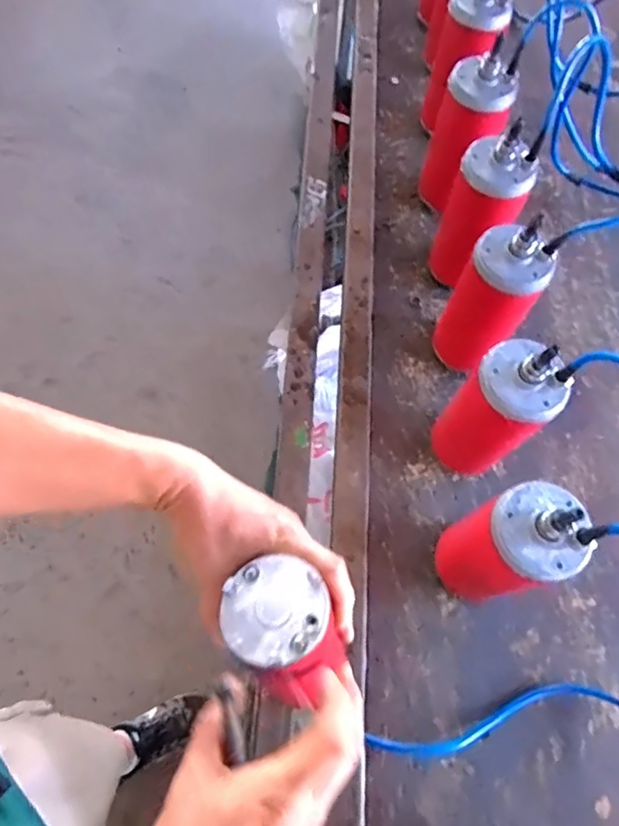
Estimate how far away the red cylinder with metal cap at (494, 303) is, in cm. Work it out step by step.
Edge pixels: (542, 216), (442, 362)
Actual span ≈ 18.6 cm
Apparent span = sqrt((542 - 442)^2 + (362 - 216)^2) = 177 px
Focal length ≈ 550 px
Distance from the camera = focal length * actual span / apparent span = 550 * 18.6 / 177 = 57.8 cm
